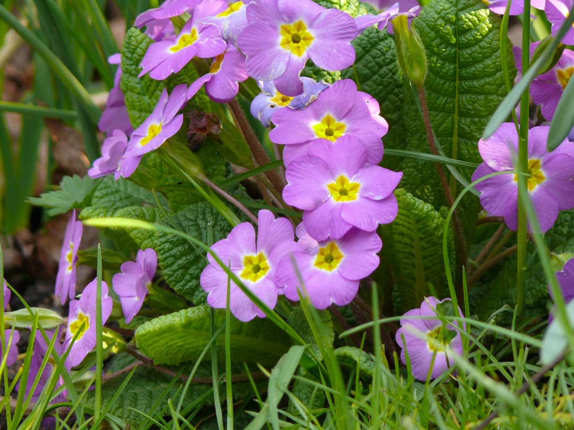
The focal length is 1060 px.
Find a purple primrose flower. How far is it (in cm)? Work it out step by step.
Pixel: (340, 189)
Edges: (285, 174), (397, 204)
Size in the image = sqrt((397 - 285)^2 + (204 - 174)^2) = 116 px
Physical size ≈ 3.0 cm
Depth = focal length * physical size / size in the image = 1060 * 3.0 / 116 = 27.4 cm
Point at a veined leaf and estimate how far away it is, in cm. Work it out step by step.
Pixel: (197, 333)
Edges: (134, 335), (288, 341)
Size in the image = sqrt((288 - 134)^2 + (341 - 335)^2) = 154 px
Physical size ≈ 4.3 cm
Depth = focal length * physical size / size in the image = 1060 * 4.3 / 154 = 29.6 cm
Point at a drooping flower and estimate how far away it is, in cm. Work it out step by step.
Pixel: (330, 122)
Edges: (271, 130), (381, 117)
Size in the image = sqrt((381 - 271)^2 + (130 - 117)^2) = 111 px
Physical size ≈ 3.0 cm
Depth = focal length * physical size / size in the image = 1060 * 3.0 / 111 = 28.6 cm
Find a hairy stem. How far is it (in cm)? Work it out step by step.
Pixel: (443, 184)
Edges: (419, 86), (460, 302)
Size in the image = sqrt((460 - 419)^2 + (302 - 86)^2) = 220 px
Physical size ≈ 6.2 cm
Depth = focal length * physical size / size in the image = 1060 * 6.2 / 220 = 29.9 cm
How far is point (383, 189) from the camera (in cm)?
27.4
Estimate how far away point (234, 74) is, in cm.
29.5
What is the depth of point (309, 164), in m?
0.279
